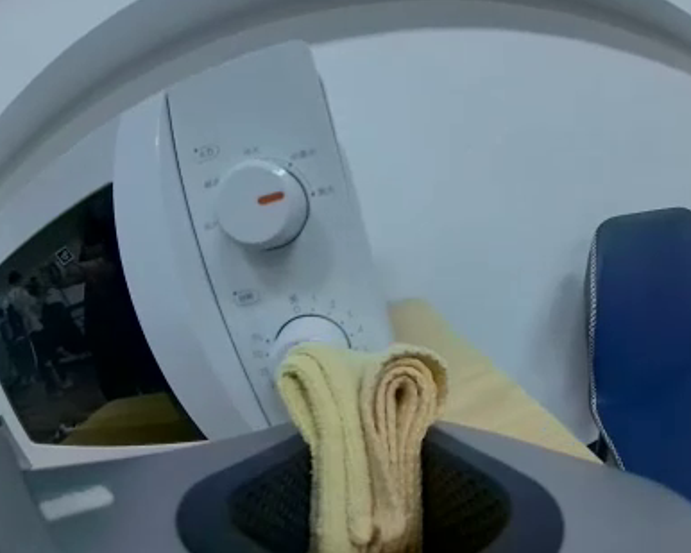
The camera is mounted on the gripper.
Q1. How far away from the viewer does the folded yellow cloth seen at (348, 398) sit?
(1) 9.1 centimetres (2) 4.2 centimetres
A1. 1

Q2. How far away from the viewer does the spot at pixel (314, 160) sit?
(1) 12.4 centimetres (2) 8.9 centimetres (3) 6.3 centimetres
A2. 1

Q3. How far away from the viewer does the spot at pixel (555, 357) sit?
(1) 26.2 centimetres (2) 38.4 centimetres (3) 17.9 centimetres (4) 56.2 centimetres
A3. 4

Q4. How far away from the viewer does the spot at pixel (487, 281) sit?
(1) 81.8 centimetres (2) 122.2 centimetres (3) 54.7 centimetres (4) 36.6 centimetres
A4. 3

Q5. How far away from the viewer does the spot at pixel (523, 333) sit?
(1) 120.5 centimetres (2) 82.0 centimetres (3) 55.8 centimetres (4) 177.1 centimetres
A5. 3

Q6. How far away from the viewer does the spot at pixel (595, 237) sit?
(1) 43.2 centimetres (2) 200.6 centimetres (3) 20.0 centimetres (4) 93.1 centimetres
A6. 1

